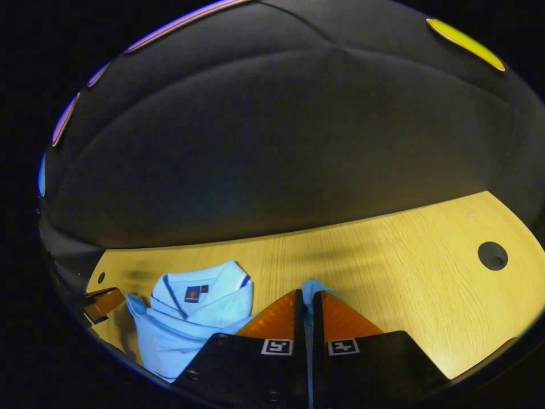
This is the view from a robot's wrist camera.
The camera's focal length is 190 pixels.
Query: What is the Euclidean distance between the point at (x=426, y=142) and the point at (x=238, y=134) in meters? No need to be exact.
Result: 0.19 m.
Query: What is the Euclidean distance between the point at (x=283, y=115) and the point at (x=310, y=240) in meters? No need to be exact.
Result: 0.17 m.
Query: What is the Euclidean distance between the point at (x=348, y=223) and the point at (x=377, y=195) in meters? No need to be exact.
Result: 0.06 m.
Query: Distance of the point at (x=283, y=115) from the lens in meters? No need to be exact.
Result: 0.13 m.
Query: Tell me how far into the scene the point at (x=238, y=134) sits, measured from the camera. (in meters) No need to be exact.
Result: 0.15 m.
Query: Is the point at (x=377, y=195) nearer the camera than the point at (x=348, y=223) is?
Result: Yes.
Query: delta depth the point at (x=426, y=214) vs the point at (x=426, y=142) in meters? No need to be exact.
Result: 0.06 m.
Query: Camera-to-point at (x=310, y=240) range in meters? No need to be exact.
Result: 0.23 m.
